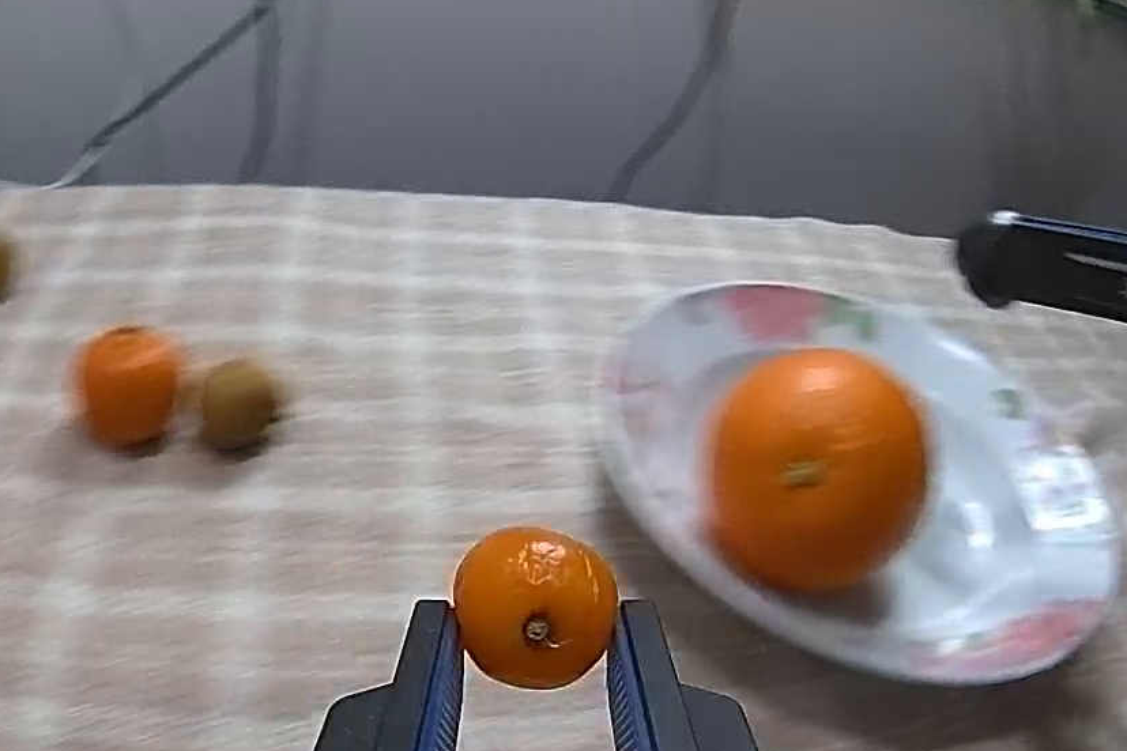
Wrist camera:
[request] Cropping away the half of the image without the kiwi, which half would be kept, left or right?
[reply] Left
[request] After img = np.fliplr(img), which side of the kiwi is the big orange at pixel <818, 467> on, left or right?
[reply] Left
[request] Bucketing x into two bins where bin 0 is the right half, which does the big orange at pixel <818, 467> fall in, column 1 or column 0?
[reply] Column 0
